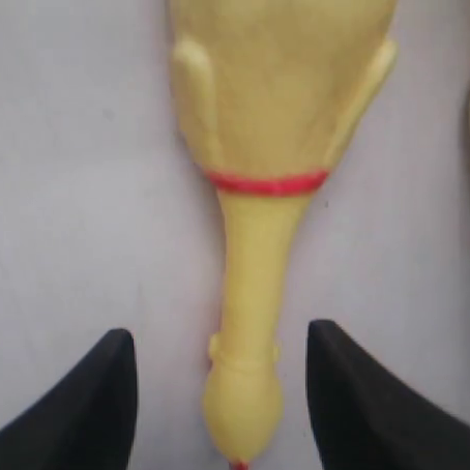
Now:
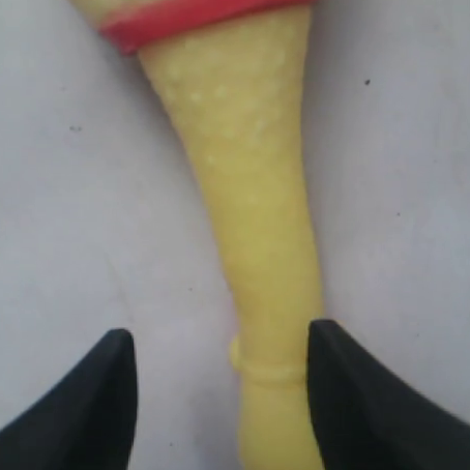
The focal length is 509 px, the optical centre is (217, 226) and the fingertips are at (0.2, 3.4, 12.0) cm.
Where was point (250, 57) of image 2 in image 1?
[283, 210]
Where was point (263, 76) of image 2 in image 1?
[285, 219]
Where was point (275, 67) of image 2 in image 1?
[292, 216]
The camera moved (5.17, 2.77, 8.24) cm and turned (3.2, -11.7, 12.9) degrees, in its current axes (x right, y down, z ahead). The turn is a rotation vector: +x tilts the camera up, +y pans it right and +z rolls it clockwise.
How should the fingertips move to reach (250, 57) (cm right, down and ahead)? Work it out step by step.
Same point in image 1: (283, 210)
Lens distortion: small
Without the rotation = (283, 210) rotated by (-3.2, 11.7, -12.9) degrees = (390, 211)
Parallax in y = 211 − 57 = 154 px
Pixels from centre = 211 − 226 = -15 px
Depth = (focal length × move down − pixels from centre × move ahead) ÷ parallax = (509 × 2.77 − (-15) × 8.24) ÷ 154 = (1409.93 − (-123.6)) ÷ 154 = 1533.53 ÷ 154 = 10.0 cm
Right of the camera = (x − centre x) × depth ÷ focal length = (250 − 217) × 10.0 ÷ 509 = 0.6 cm
Down from the camera = (y − centre y) × depth ÷ focal length = (57 − 226) × 10.0 ÷ 509 = -3.3 cm
Offset = (right, down, depth) − fingertips = (0.6, -3.3, 10.0) − (0.2, 3.4, 12.0) = (0.4, -6.7, -2.0) cm
Would the fingertips close on that exact spot? no
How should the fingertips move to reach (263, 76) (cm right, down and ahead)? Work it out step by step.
Same point in image 1: (285, 219)
Lens distortion: small
Without the rotation = (285, 219) rotated by (-3.2, 11.7, -12.9) degrees = (394, 220)
Parallax in y = 220 − 76 = 144 px
Pixels from centre = 220 − 226 = -6 px
Depth = (focal length × move down − pixels from centre × move ahead) ÷ parallax = (509 × 2.77 − (-6) × 8.24) ÷ 144 = (1409.93 − (-49.44)) ÷ 144 = 1459.37 ÷ 144 = 10.1 cm
Right of the camera = (x − centre x) × depth ÷ focal length = (263 − 217) × 10.1 ÷ 509 = 0.9 cm
Down from the camera = (y − centre y) × depth ÷ focal length = (76 − 226) × 10.1 ÷ 509 = -3.0 cm
Offset = (right, down, depth) − fingertips = (0.9, -3.0, 10.1) − (0.2, 3.4, 12.0) = (0.7, -6.4, -1.9) cm
Would the fingertips close on that exact spot? no
